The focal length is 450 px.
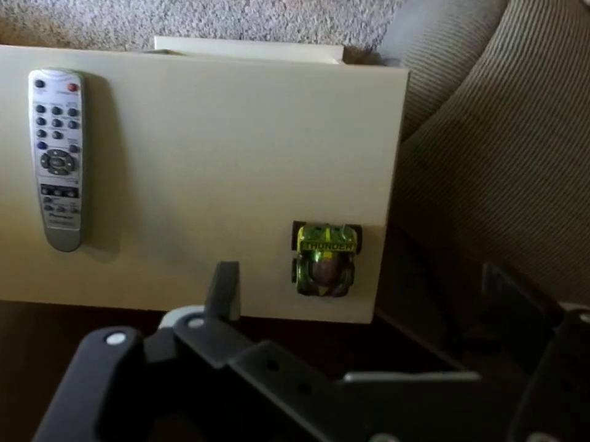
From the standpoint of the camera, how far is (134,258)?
18.14 inches

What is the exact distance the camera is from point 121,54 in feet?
1.251

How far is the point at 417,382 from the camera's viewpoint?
3.81 inches

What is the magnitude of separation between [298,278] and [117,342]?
34.9 centimetres

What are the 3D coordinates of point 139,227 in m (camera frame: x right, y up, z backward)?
(-0.156, -0.006, -0.447)

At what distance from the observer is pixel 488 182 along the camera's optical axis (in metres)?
0.475

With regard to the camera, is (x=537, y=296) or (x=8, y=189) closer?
(x=537, y=296)

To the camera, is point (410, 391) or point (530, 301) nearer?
point (410, 391)

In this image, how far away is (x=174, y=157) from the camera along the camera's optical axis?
0.417 m

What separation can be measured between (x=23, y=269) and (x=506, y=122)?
519mm

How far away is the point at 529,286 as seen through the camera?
138 mm

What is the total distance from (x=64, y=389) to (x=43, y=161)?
14.28 inches

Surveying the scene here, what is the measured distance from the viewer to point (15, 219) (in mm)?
442

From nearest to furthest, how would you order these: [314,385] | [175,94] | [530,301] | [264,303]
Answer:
1. [314,385]
2. [530,301]
3. [175,94]
4. [264,303]

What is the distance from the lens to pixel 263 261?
1.510 ft

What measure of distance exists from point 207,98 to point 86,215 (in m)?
0.166

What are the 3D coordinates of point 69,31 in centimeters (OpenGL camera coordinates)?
(-56.6, 47.8, -111.2)

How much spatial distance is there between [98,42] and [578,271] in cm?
113.7

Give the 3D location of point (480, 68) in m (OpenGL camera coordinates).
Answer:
(0.189, 0.156, -0.471)

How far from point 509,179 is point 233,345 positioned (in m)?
0.437

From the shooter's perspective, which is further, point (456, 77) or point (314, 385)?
point (456, 77)

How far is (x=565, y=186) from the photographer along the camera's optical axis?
0.456 metres

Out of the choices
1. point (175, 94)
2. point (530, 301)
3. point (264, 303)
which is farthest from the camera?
point (264, 303)
